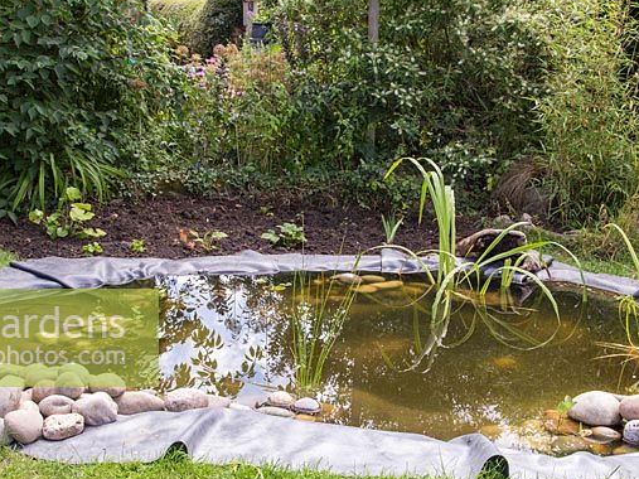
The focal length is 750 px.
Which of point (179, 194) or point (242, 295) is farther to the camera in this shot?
point (179, 194)

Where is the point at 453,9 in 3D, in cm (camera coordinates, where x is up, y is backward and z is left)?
(171, -559, -100)

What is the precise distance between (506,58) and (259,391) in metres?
3.64

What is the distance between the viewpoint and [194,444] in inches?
86.5

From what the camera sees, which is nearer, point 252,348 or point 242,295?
point 252,348

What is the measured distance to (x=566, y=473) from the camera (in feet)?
6.88

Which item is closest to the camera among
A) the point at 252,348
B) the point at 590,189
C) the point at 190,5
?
the point at 252,348

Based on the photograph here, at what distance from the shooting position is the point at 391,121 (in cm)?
571

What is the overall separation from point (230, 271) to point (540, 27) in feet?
9.80

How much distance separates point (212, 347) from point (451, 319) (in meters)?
1.20

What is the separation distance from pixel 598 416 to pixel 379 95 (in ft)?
11.0

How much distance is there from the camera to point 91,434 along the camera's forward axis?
227 cm

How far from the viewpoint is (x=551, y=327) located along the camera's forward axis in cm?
361

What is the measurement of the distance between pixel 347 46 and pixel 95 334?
329cm

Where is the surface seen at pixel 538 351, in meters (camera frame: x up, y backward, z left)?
(-0.50, -3.29, -0.98)

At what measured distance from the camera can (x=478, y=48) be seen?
18.3ft

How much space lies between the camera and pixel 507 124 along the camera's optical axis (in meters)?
5.75

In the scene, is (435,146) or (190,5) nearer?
(435,146)

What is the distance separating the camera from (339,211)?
213 inches

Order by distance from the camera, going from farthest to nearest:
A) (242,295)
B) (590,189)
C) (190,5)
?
1. (190,5)
2. (590,189)
3. (242,295)

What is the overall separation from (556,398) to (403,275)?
166 cm

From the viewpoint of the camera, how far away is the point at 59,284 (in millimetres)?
3812

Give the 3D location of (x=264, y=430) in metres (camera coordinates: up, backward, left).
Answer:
(-0.59, -2.32, 0.17)
